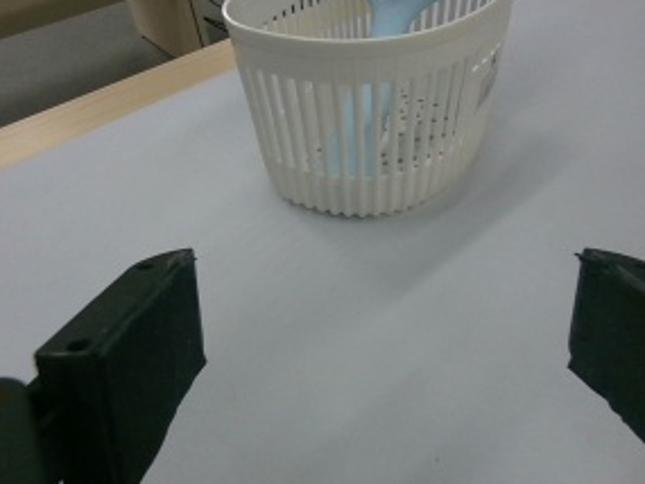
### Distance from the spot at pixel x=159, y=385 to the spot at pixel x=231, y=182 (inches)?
9.0 in

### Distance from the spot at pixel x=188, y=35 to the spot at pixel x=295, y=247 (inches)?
67.3 in

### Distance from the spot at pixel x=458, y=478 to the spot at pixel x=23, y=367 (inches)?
7.4 in

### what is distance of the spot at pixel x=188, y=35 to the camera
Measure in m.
1.740 m

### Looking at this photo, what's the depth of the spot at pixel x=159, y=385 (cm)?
8.3 cm

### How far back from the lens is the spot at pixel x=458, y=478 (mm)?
174 mm

